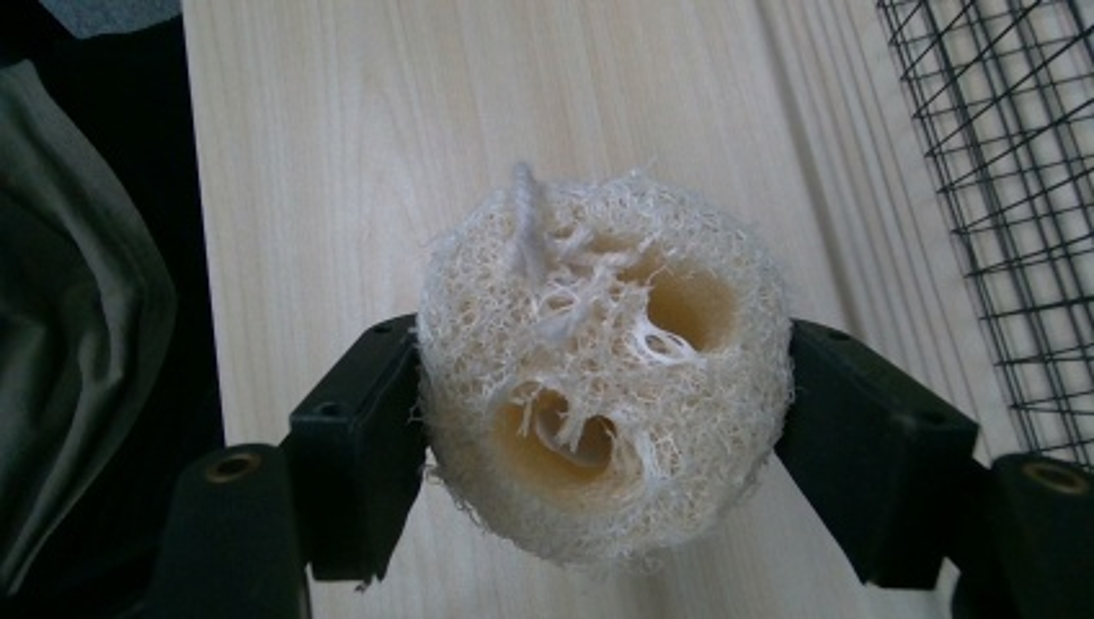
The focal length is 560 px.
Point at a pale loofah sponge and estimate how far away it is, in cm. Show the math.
Pixel: (605, 321)
Edge pixels: (605, 184), (605, 560)
Size in pixels = 560 − 184 = 376 px
Actual size ≈ 4.9 cm
Depth = focal length × actual size / size in pixels = 560 × 4.9 / 376 = 7.3 cm
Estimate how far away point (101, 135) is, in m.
0.32
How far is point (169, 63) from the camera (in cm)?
32.8
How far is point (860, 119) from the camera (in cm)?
18.1
